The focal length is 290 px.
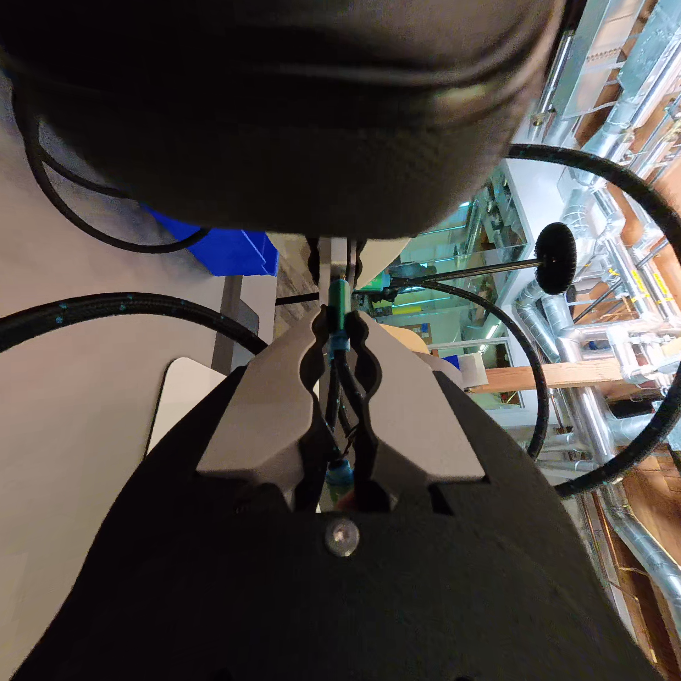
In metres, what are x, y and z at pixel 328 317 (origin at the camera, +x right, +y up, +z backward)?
(-0.006, 0.011, -0.137)

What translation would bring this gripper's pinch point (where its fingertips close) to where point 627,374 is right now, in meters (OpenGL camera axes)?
(2.075, -0.262, -1.910)

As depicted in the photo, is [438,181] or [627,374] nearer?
[438,181]

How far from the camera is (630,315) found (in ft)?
9.38

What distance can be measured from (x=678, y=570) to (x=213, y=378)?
11.712ft

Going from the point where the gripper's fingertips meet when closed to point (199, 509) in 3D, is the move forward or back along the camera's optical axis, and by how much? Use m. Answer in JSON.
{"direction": "back", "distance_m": 0.095}

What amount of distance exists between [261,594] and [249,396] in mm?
48

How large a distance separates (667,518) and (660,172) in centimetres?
329.3

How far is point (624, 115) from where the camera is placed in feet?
7.24

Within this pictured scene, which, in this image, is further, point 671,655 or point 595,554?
point 595,554

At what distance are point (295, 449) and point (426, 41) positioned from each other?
0.233ft

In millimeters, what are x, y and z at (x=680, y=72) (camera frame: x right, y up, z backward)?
(2145, 1693, -1803)

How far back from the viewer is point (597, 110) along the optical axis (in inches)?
106.80

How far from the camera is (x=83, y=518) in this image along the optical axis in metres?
0.24

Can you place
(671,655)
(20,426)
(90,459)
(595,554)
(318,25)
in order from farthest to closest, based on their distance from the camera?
(595,554), (671,655), (90,459), (20,426), (318,25)

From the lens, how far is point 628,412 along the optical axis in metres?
2.71

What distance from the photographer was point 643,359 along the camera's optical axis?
86.99 inches

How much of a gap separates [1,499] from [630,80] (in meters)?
3.61

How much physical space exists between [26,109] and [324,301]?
0.818 feet

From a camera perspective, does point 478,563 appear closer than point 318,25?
No

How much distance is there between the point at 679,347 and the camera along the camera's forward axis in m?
2.01

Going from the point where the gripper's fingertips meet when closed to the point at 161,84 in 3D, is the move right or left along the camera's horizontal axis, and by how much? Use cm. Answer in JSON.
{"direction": "left", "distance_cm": 1.8}

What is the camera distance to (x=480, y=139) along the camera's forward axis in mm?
32

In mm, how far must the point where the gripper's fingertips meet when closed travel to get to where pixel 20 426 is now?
255

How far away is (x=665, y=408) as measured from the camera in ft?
0.41

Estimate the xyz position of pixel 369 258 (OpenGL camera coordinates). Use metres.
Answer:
(0.015, 0.043, -0.150)

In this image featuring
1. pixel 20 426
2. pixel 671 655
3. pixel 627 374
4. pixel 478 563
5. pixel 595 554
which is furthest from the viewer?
pixel 595 554
